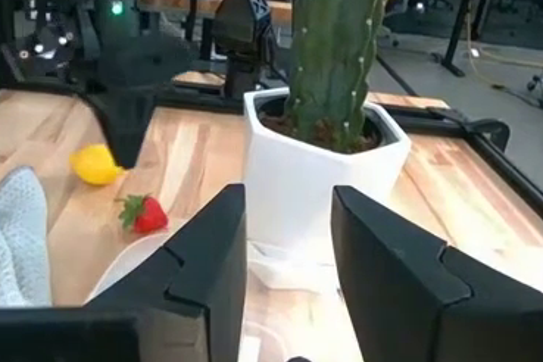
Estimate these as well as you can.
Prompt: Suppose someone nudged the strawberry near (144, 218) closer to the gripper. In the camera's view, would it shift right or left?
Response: Right.

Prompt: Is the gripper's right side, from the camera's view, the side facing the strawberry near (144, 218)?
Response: No.

